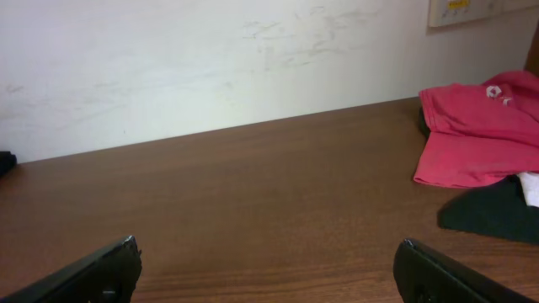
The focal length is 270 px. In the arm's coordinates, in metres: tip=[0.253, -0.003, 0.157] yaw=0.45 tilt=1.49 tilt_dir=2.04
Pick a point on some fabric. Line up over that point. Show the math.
Fabric: pixel (528, 178)
Spot straight below the gripper: below the picture
Offset right in the picture ≈ 0.273 m
Offset up in the picture ≈ 0.191 m
Picture right, in the arm's axes = (cos(yaw), sin(yaw)) = (cos(0.45), sin(0.45)) = (0.900, 0.435)
Picture up, in the arm's axes = (-sin(yaw), cos(yaw)) = (-0.435, 0.900)
Move = offset right · picture right + offset up · picture up = 0.273 · (0.900, 0.435) + 0.191 · (-0.435, 0.900) = (0.163, 0.291) m
Goal = tip + move = (0.253, -0.003) + (0.163, 0.291) = (0.416, 0.288) m
Distance to move = √(0.163² + 0.291²) = 0.334 m
Already lined up (within 0.02 m)? 0.334 ≥ 0.02, so no
